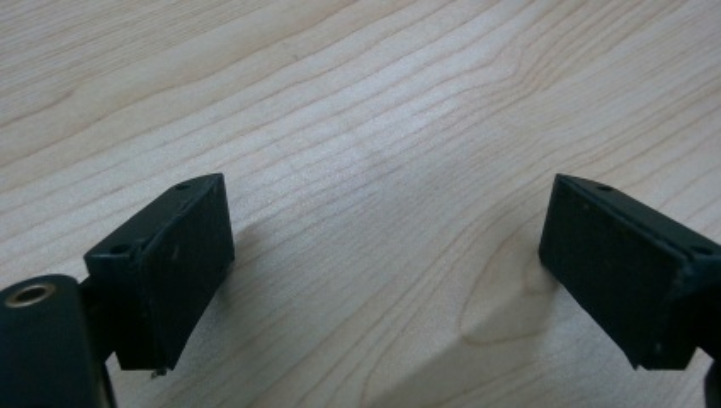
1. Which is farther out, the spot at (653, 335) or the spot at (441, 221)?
The spot at (441, 221)
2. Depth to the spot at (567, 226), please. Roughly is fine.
Roughly 8 centimetres
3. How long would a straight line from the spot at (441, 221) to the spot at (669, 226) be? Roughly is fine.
Roughly 5 centimetres
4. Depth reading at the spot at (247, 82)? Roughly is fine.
Roughly 12 centimetres
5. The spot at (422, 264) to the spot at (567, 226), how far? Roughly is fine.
Roughly 4 centimetres
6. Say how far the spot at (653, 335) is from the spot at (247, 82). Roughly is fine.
Roughly 12 centimetres
